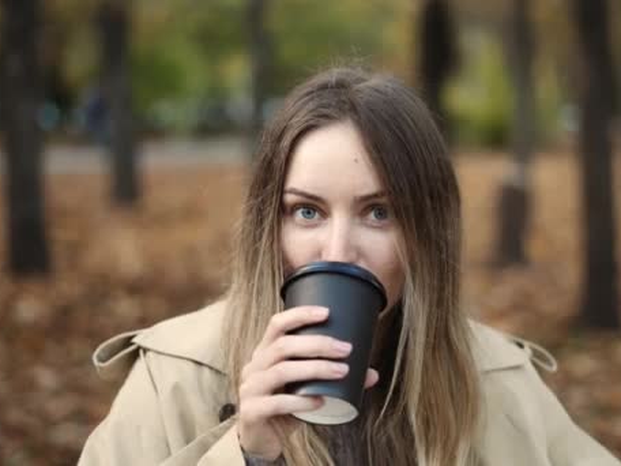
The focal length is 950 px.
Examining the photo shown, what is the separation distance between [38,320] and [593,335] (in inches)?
176

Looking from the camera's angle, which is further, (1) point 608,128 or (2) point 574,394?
(1) point 608,128

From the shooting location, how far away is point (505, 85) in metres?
28.4

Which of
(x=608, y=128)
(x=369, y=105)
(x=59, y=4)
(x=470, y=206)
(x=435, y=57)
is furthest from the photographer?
(x=470, y=206)

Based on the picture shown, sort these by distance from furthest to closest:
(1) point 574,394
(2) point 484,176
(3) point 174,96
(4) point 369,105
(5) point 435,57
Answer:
(3) point 174,96, (2) point 484,176, (5) point 435,57, (1) point 574,394, (4) point 369,105

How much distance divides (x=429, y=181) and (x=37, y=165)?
8149mm

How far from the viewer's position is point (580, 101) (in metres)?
7.41

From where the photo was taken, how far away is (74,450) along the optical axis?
5258 millimetres

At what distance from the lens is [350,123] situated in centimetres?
184

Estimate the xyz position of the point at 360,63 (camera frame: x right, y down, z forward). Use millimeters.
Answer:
(119, -407, 2272)

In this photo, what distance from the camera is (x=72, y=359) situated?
6941 millimetres

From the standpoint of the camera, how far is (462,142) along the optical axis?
28987mm

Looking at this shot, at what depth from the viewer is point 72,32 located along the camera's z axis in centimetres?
1798

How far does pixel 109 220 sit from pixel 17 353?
6812 mm

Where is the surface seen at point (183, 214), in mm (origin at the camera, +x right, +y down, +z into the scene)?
(-1943, -281, 14586)

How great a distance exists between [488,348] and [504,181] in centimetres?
871

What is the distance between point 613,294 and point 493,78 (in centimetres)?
2181

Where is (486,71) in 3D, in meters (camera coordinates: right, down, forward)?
(5.29, -4.85, 28.29)

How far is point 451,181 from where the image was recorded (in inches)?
77.5

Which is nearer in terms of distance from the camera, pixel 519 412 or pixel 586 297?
pixel 519 412

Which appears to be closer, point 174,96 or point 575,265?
point 575,265

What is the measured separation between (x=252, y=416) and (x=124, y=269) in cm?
883

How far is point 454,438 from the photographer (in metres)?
1.94
